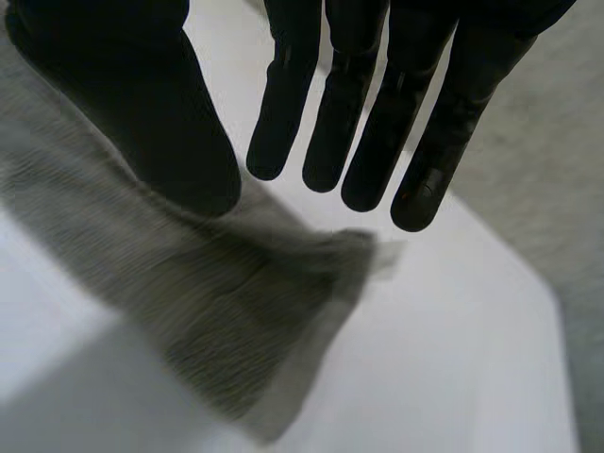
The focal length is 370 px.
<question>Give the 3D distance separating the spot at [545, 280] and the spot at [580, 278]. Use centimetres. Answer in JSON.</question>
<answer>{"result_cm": 4.7}</answer>
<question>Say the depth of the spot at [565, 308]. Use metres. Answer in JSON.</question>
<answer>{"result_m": 0.597}</answer>
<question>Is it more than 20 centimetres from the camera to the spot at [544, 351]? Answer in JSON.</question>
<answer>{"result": true}</answer>
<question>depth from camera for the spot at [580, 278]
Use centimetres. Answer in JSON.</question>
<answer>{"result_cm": 56.9}</answer>
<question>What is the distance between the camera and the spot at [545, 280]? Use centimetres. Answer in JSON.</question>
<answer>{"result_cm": 59.6}</answer>
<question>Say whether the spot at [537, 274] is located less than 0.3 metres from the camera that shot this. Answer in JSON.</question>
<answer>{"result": false}</answer>
